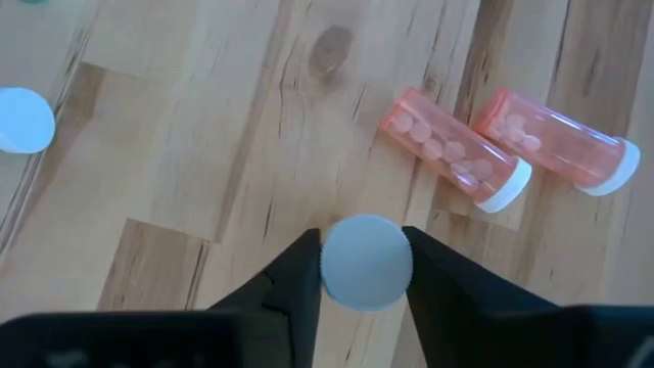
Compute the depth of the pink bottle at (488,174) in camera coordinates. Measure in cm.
Looking through the camera, the pink bottle at (488,174) is about 14 centimetres away.

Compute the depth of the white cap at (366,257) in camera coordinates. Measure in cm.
Looking through the camera, the white cap at (366,257) is about 9 centimetres away.

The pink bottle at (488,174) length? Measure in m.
Measured end to end, the pink bottle at (488,174) is approximately 0.07 metres.

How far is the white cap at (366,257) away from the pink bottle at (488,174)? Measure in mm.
The distance from the white cap at (366,257) to the pink bottle at (488,174) is 84 millimetres.

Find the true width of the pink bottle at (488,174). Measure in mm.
The real-world width of the pink bottle at (488,174) is close to 24 millimetres.

